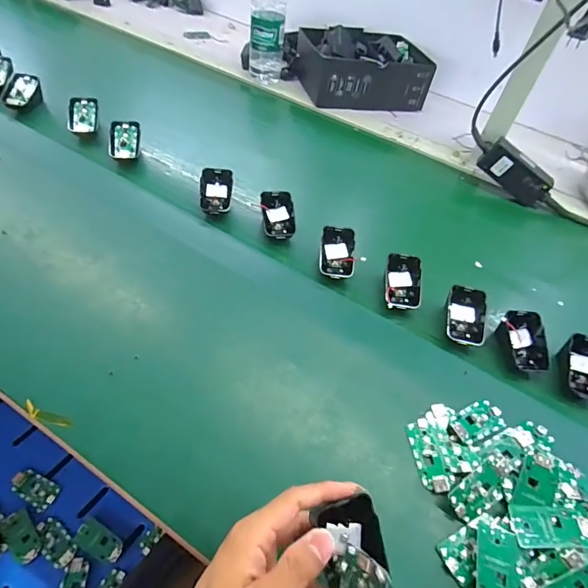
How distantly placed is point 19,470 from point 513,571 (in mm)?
590

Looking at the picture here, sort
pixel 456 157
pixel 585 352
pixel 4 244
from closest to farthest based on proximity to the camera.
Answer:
pixel 585 352, pixel 4 244, pixel 456 157

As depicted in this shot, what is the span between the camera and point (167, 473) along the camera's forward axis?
0.357 m

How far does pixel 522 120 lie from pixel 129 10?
1019 millimetres

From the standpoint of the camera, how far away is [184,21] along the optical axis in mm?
1034

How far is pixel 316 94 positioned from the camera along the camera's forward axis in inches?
30.84

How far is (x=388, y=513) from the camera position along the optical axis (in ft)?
1.149

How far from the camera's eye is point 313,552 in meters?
0.248

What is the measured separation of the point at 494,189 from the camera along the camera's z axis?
0.714m

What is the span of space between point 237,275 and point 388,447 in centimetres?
26.0

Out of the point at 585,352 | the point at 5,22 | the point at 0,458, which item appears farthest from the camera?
the point at 5,22

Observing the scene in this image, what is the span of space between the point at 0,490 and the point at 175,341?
34.1 centimetres

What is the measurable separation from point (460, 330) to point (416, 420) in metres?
0.134

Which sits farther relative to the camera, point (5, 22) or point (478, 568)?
point (5, 22)

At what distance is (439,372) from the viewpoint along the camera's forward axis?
0.433 meters

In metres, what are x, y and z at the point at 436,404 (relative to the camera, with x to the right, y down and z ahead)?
(0.144, 0.112, 0.406)

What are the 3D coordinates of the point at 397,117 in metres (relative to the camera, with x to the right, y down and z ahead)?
(0.214, -0.364, 0.824)

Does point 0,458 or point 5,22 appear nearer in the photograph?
point 0,458

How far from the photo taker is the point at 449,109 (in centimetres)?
85.7

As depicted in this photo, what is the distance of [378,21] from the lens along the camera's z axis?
940mm

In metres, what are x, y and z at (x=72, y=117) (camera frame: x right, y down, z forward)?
(-0.352, -0.280, 0.634)

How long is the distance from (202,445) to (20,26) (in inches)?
53.65

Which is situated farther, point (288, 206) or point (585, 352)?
point (288, 206)
